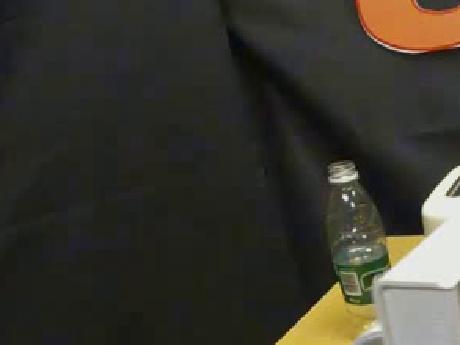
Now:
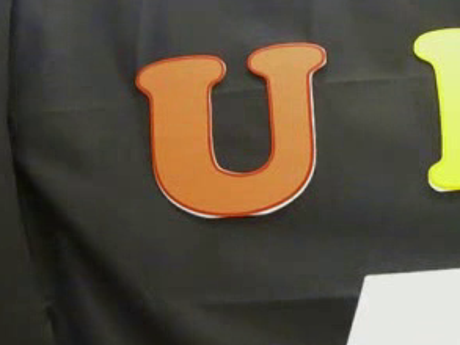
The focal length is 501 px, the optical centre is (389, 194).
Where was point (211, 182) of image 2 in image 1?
[414, 22]
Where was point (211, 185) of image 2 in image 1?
[414, 24]
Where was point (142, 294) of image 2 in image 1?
[354, 133]
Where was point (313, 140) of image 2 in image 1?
out of view
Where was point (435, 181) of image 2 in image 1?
out of view
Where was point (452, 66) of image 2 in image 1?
out of view
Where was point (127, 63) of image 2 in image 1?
out of view
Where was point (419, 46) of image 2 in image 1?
out of view
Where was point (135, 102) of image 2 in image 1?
out of view
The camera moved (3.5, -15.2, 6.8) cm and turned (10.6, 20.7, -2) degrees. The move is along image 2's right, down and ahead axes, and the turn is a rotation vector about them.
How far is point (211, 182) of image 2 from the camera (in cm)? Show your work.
Same point in image 1: (414, 22)
Lens distortion: too large to triangulate
Depth by eye ≈ 72.8 cm
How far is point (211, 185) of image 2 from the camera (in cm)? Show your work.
Same point in image 1: (414, 24)
Lens distortion: too large to triangulate
Depth by eye ≈ 72.8 cm
